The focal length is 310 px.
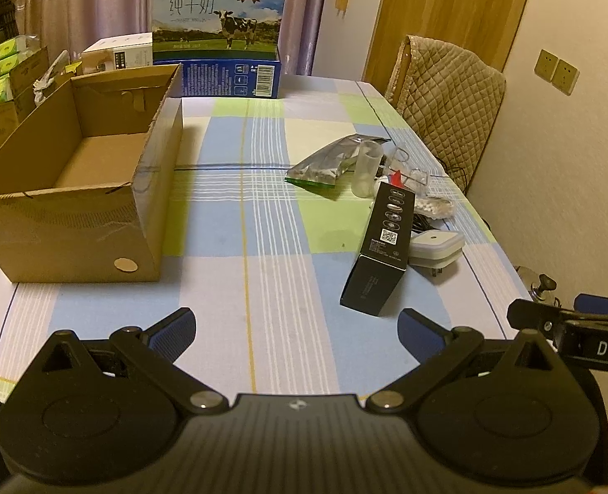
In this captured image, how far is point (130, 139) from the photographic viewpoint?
460 mm

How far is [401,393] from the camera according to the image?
63mm

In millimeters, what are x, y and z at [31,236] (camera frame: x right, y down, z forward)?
(-257, -7, 208)

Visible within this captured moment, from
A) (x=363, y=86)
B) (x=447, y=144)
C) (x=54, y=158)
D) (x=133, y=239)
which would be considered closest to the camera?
(x=133, y=239)

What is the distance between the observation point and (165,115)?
320mm

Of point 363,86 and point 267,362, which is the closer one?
point 267,362

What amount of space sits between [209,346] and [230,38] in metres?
0.574

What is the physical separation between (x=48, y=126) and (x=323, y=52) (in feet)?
4.202

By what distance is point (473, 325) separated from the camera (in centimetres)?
31.8

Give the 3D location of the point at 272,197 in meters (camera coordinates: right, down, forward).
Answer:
(-0.042, -0.067, 0.419)

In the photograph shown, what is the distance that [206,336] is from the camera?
271 mm

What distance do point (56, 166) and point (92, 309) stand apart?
278mm

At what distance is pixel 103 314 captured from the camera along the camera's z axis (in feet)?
0.853

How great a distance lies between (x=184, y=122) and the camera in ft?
1.704

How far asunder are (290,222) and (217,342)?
0.595 feet

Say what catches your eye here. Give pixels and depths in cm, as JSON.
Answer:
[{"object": "milk box", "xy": [219, 15], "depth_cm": 46.9}, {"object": "open cardboard box", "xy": [78, 205], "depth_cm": 20.2}, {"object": "desk", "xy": [273, 288], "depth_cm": 31.9}]

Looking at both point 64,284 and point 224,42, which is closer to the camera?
point 64,284

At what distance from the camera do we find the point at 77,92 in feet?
1.235
